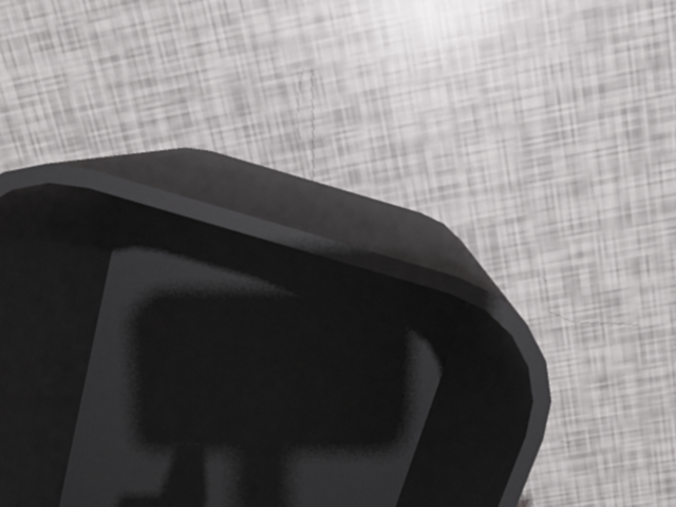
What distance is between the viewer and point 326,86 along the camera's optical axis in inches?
7.15

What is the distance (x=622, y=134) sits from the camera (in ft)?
0.590

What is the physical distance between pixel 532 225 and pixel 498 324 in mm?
59

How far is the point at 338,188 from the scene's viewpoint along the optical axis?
18.7 cm

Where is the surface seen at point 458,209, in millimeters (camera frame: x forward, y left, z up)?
(187, -38, 14)

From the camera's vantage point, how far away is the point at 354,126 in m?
0.184

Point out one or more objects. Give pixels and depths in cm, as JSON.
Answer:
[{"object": "bin", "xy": [212, 348], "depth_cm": 19.8}]

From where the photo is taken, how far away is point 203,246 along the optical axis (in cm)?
19.1

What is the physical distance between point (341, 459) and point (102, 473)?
8.5cm

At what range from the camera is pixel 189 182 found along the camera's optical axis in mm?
123

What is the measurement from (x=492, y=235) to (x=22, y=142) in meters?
0.152

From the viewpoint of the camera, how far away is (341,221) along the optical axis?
0.130 m

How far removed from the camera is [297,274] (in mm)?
192

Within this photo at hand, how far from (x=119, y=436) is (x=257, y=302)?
7.0cm

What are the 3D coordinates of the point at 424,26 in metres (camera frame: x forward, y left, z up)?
(0.176, -0.026, 0.067)
